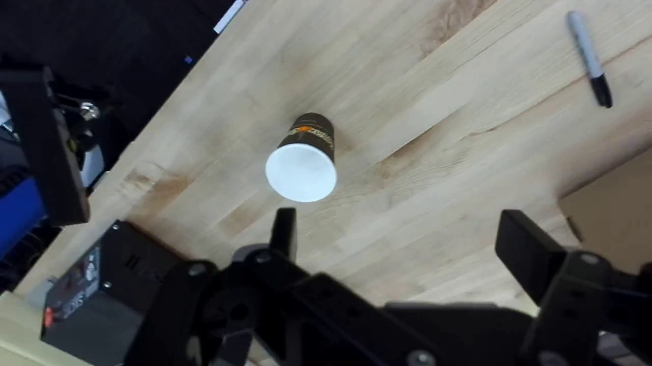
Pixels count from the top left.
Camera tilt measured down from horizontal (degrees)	52
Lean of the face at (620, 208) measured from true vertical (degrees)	8
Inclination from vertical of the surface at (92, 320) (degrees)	87
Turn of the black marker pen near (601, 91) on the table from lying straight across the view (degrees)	53
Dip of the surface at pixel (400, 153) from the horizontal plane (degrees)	0
